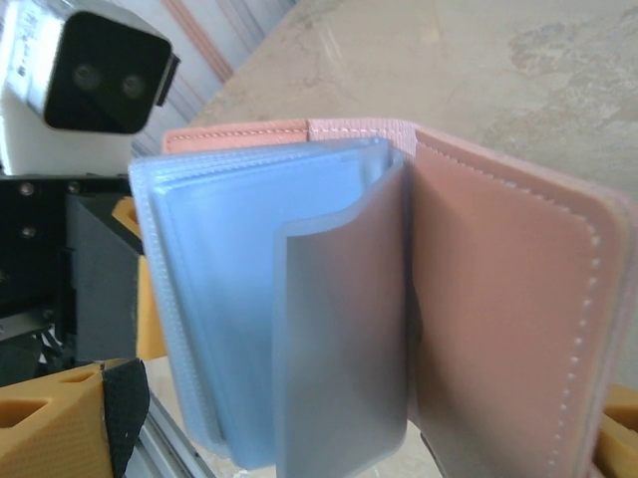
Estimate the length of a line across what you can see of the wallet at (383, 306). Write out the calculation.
Physical span ≈ 8.9 cm
Endpoints: (383, 119), (383, 456)
Span in the image = 456 − 119 = 337 px
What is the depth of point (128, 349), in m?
0.126
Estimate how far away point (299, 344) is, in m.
0.074
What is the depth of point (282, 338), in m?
0.072
